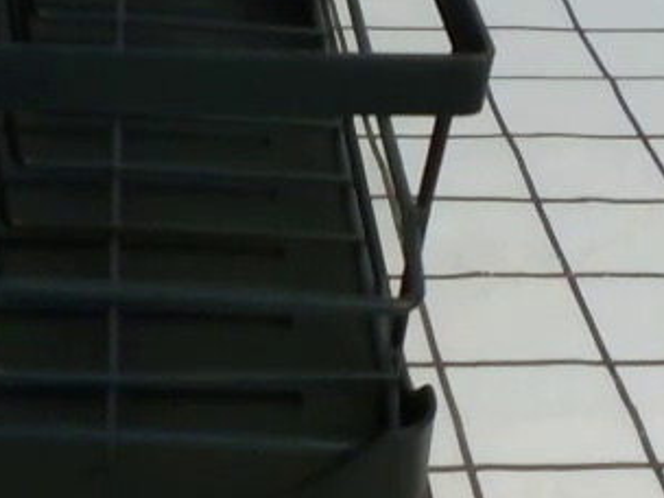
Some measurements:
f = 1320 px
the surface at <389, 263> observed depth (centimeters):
40.4
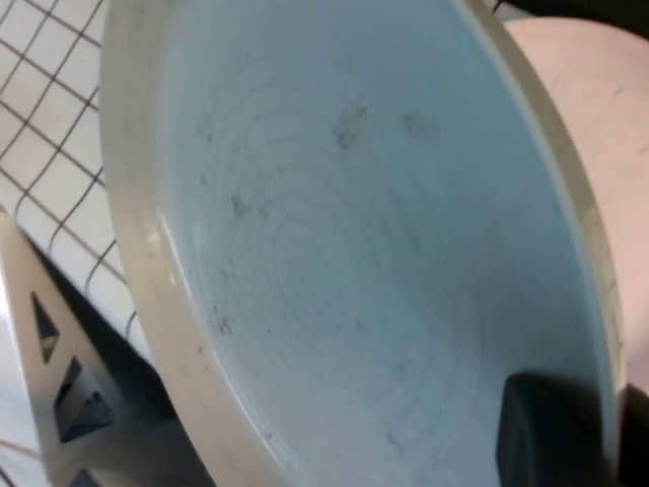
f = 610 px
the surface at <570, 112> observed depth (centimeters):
31.4
